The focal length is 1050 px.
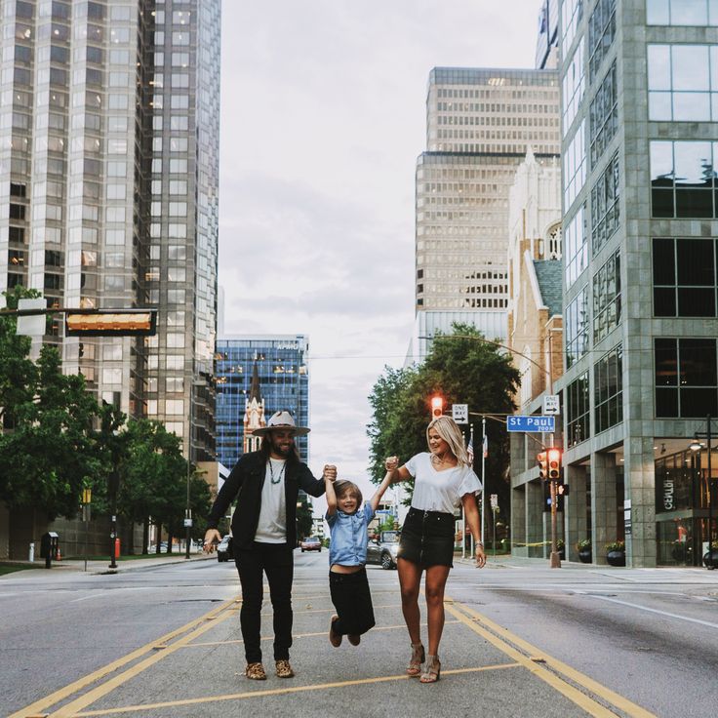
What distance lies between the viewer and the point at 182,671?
27.1 ft

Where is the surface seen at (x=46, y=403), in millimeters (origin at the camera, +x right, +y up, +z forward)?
(-12487, -1773, 41938)

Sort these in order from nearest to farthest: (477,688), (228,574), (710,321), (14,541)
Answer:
1. (477,688)
2. (228,574)
3. (710,321)
4. (14,541)

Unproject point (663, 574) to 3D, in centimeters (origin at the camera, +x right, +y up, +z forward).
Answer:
(929, -656, 3200)

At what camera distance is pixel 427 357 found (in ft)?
217

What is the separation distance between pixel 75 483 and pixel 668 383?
76.9 ft

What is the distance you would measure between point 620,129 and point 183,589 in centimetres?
2760

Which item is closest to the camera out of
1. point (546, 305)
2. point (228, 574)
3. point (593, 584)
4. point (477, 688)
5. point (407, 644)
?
point (477, 688)

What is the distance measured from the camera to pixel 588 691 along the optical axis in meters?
7.22

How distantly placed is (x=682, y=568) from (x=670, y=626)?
26.4 meters

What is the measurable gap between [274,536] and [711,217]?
36.3 metres

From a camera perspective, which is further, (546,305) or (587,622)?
(546,305)

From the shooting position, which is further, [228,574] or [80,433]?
[80,433]

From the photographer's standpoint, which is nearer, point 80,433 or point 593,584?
point 593,584

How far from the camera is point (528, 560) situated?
52.6 meters

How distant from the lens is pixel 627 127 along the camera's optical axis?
135 feet

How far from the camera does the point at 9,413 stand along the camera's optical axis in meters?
42.0

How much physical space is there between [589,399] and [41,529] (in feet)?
87.1

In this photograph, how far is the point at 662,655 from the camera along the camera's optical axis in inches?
378

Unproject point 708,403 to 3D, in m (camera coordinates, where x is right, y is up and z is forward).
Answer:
(13.12, -1.67, 39.41)

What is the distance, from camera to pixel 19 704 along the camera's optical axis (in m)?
6.88

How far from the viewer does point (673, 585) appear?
2466cm

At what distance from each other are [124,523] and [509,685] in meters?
67.8
